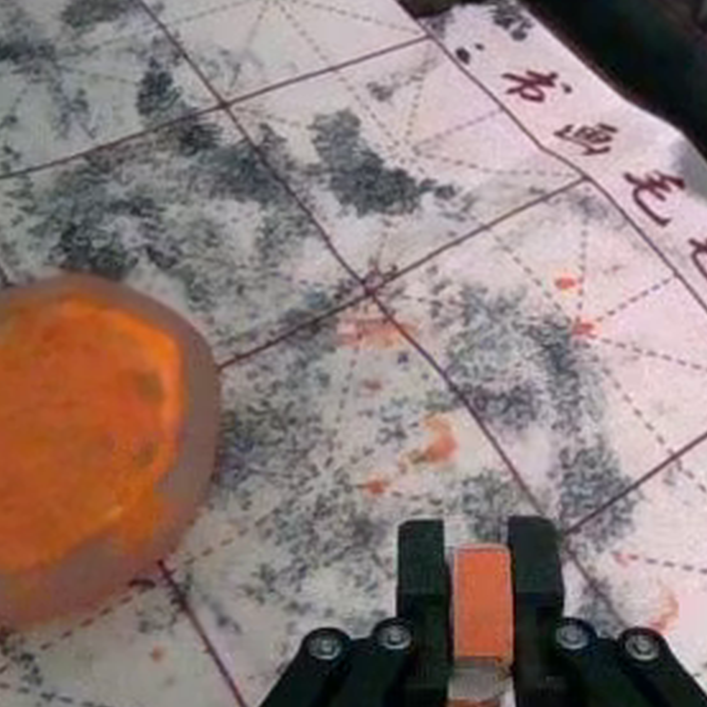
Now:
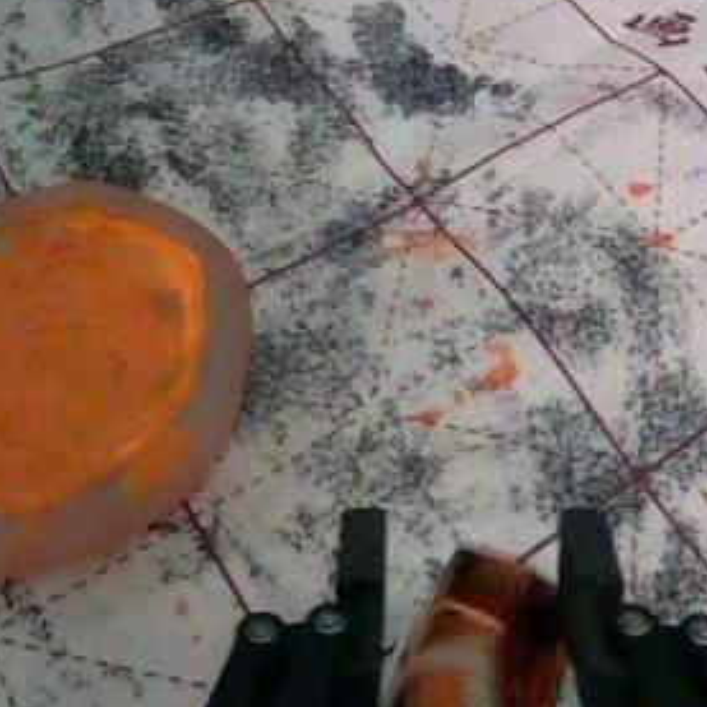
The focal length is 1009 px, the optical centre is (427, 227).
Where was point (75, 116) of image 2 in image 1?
[63, 212]
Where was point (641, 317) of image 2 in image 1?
[564, 397]
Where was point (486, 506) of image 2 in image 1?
hidden
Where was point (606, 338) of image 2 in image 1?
[532, 416]
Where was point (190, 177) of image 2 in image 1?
[166, 269]
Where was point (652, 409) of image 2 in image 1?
[571, 479]
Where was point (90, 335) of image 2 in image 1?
[80, 412]
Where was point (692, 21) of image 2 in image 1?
[614, 132]
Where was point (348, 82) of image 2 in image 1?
[308, 185]
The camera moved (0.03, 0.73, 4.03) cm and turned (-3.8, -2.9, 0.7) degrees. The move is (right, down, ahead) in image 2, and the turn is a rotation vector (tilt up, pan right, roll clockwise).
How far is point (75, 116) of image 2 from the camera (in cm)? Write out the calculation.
Same point in image 1: (63, 212)
Lens distortion: small
Without the rotation = (63, 212) rotated by (3.8, 2.9, -0.7) degrees = (118, 150)
Shift in x = 118 - 75 = 43 px
Pixels from centre = 118 - 427 = -309 px
Depth = (focal length * move right - pixels from centre * move ahead) / shift = (1009 * 0.03 - (-309) * 4.03) / 43 = (30.27 - (-1245.27)) / 43 = 1275.54 / 43 = 29.7 cm
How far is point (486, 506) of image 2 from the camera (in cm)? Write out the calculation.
Same point in image 1: hidden, so can't triangulate
Depth by eye ≈ 24.3 cm
